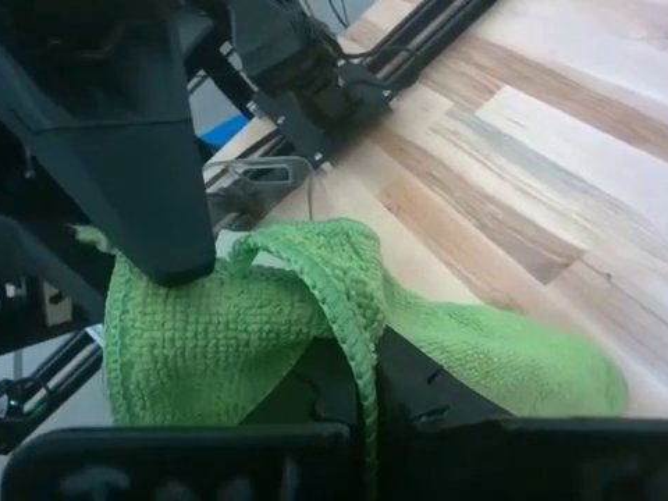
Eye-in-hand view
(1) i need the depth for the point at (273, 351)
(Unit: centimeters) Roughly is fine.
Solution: 9 centimeters.
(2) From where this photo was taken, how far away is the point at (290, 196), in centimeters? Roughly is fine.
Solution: Approximately 55 centimeters.
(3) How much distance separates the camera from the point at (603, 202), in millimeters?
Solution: Looks like 371 millimeters.
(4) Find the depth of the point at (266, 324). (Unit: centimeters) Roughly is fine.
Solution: It's roughly 9 centimeters from the lens.
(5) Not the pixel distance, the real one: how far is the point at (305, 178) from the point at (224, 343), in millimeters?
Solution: About 475 millimeters.
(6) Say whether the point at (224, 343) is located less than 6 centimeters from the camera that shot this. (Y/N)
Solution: N
